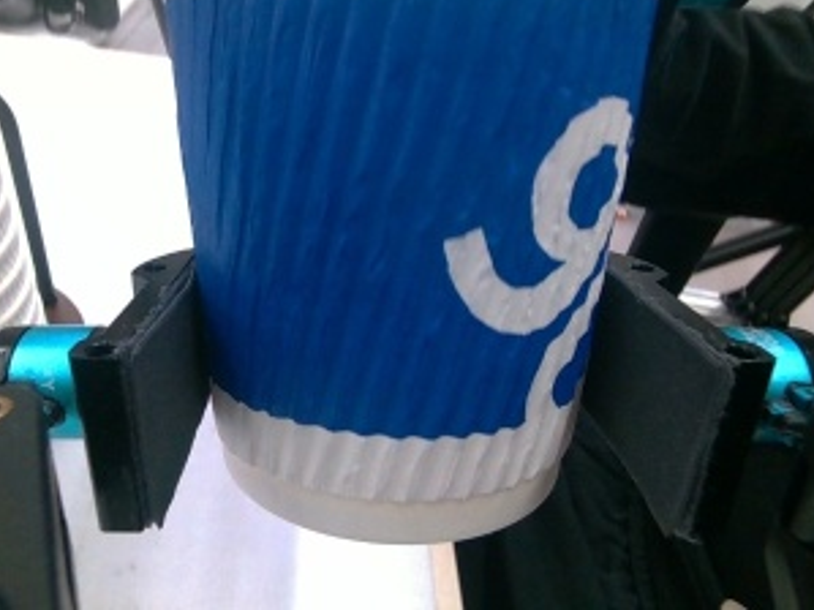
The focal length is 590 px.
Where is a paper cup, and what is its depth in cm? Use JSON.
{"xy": [407, 85], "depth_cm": 6.1}
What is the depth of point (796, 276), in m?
1.344
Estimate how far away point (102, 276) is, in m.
0.330
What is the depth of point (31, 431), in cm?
6.3
